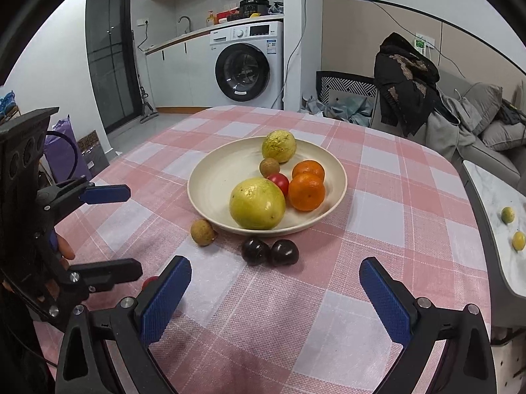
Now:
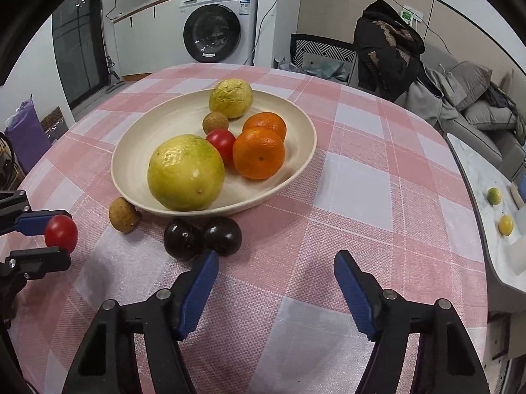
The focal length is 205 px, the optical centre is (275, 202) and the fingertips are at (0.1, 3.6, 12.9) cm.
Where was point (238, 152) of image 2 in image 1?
[293, 191]
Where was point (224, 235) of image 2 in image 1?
[287, 247]
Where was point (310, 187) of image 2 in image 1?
[343, 216]
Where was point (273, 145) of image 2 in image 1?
[318, 187]
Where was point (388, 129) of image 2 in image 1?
[404, 167]
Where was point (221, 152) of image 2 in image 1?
[282, 191]
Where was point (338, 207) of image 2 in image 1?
[364, 230]
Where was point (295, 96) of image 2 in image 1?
[327, 142]
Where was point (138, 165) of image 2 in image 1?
[207, 195]
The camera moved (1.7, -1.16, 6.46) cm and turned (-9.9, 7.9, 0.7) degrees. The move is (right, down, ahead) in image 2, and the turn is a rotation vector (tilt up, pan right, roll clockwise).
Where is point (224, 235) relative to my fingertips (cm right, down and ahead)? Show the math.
In image 1: (287, 247)
Lens distortion: small
Corrected for the turn = (287, 247) rotated by (9.9, -7.9, -0.7) degrees = (259, 211)
Shift in x = 259 − 224 = 35 px
Pixels from centre = 259 − 275 = -16 px
Depth = (focal length × move right − pixels from centre × move ahead) / shift = (205 × 1.7 − (-16) × 6.46) / 35 = (348.5 − (-103.36)) / 35 = 451.86 / 35 = 12.9 cm
Right of the camera = (x − centre x) × depth / focal length = (224 − 275) × 12.9 / 205 = -3.2 cm
Down from the camera = (y − centre y) × depth / focal length = (235 − 202) × 12.9 / 205 = 2.1 cm
Offset = (right, down, depth) − fingertips = (-3.2, 2.1, 12.9) − (0.1, 3.6, 12.9) = (-3.3, -1.5, 0.0) cm
Is that point where the fingertips would close? maybe
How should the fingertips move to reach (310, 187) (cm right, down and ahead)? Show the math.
In image 1: (343, 216)
Lens distortion: small
Corrected for the turn = (343, 216) rotated by (9.9, -7.9, -0.7) degrees = (313, 180)
Shift in y = 180 − 187 = -7 px, too small to triangulate
Estimated depth ≈ 17.8 cm
Right of the camera = (x − centre x) × depth / focal length = (310 − 275) × 17.8 / 205 = 3.0 cm
Down from the camera = (y − centre y) × depth / focal length = (187 − 202) × 17.8 / 205 = -1.3 cm
Offset = (right, down, depth) − fingertips = (3.0, -1.3, 17.8) − (0.1, 3.6, 12.9) = (2.9, -4.9, 4.9) cm
Is that point where the fingertips would close? no
